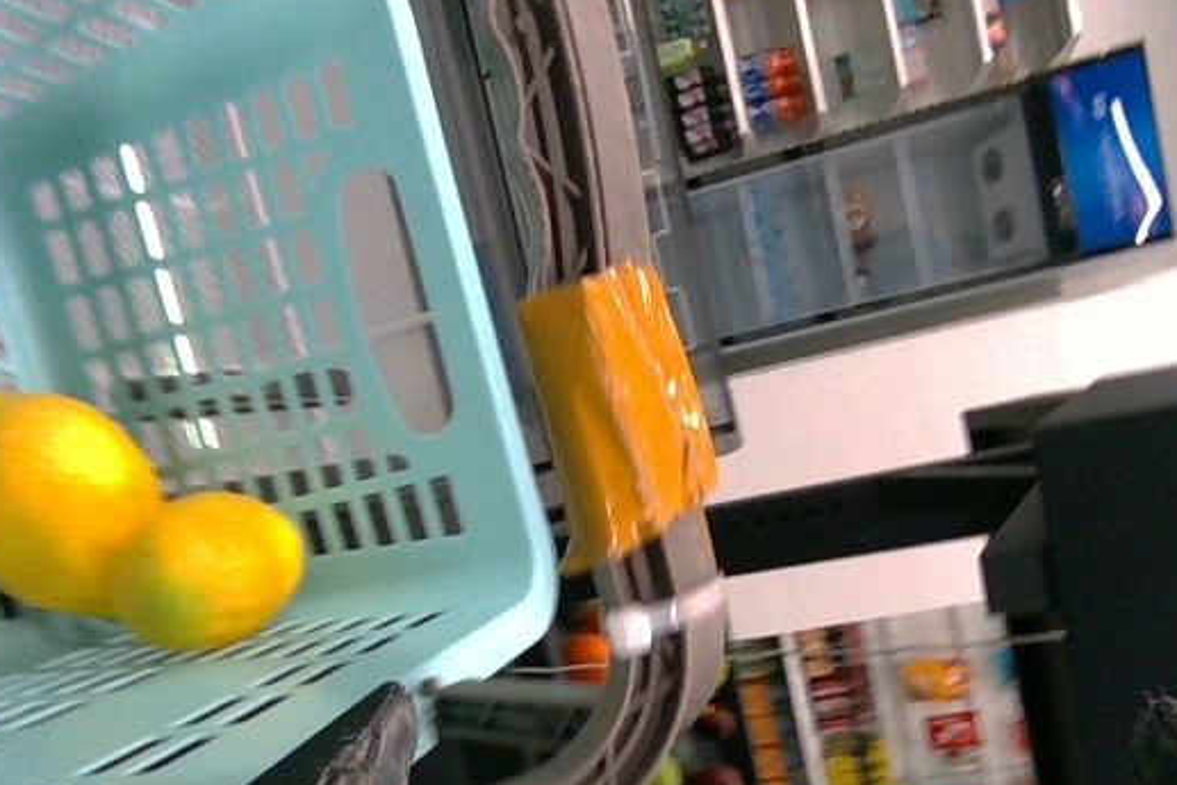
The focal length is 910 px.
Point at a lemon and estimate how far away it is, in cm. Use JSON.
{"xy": [208, 572], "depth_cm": 31.8}
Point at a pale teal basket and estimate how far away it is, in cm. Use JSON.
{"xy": [310, 112], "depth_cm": 35.3}
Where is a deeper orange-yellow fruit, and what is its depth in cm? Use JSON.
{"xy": [48, 497], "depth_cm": 30.8}
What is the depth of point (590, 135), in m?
0.16
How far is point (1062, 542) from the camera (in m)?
0.38
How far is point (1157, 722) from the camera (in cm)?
10.0
